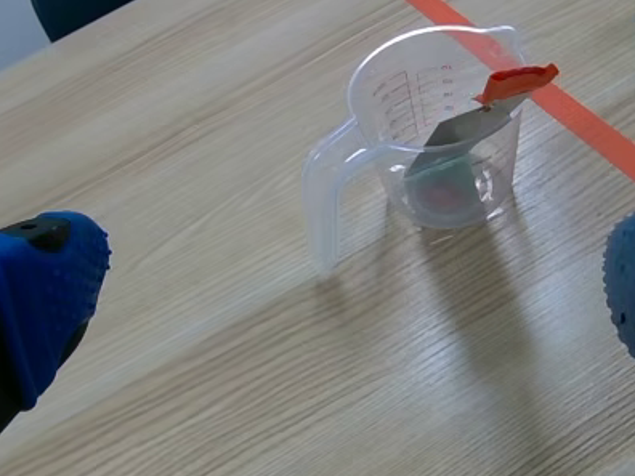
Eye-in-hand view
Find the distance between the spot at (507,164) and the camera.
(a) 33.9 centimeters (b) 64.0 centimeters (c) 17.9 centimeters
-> a
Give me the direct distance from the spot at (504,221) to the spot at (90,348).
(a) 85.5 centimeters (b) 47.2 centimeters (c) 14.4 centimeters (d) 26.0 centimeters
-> d
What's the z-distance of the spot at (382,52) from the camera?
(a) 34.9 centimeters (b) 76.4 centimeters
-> a
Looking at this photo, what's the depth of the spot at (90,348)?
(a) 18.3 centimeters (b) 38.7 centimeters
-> b
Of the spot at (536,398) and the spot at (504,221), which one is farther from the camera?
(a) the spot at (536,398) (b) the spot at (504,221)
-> b
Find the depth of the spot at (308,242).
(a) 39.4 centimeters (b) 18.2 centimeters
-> a
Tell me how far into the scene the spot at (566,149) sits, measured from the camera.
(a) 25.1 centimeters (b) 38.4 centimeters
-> b
